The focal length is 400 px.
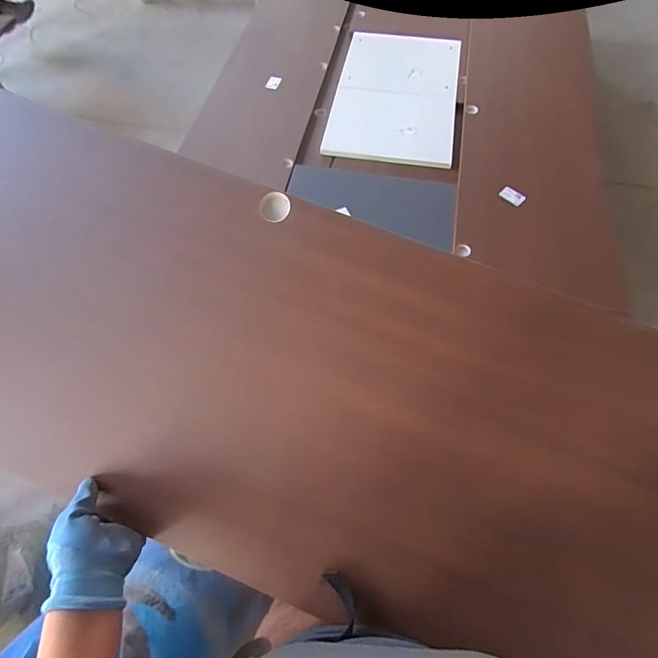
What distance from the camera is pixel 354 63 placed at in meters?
1.466

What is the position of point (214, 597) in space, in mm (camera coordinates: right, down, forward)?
(-292, 686, 1017)

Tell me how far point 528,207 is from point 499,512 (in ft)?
2.953

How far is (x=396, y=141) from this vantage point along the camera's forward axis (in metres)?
1.265

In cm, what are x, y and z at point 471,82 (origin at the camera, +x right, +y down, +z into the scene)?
(48.7, -83.9, 135.6)

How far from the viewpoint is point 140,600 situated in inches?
35.43

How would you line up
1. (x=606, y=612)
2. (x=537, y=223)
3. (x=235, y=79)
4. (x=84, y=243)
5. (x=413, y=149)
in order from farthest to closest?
(x=84, y=243)
(x=235, y=79)
(x=413, y=149)
(x=537, y=223)
(x=606, y=612)

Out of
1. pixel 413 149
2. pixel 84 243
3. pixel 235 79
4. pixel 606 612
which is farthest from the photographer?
pixel 84 243

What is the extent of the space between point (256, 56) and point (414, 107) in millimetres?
622

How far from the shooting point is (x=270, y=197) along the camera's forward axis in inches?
19.11

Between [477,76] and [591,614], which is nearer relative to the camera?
[591,614]

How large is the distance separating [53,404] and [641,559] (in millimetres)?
1819

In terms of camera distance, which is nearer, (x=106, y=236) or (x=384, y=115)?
(x=384, y=115)

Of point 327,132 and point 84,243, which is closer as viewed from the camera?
point 327,132

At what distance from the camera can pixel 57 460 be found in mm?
1513

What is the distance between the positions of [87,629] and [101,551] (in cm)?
6.4

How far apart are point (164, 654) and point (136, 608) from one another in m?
0.110

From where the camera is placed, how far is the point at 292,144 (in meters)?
1.242

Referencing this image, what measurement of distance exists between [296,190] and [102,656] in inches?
41.87

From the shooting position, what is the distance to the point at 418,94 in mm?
1377

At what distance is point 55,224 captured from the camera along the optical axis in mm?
1521

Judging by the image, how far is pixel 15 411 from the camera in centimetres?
153.0

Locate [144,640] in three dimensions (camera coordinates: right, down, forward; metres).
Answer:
(-0.386, 0.649, 0.829)
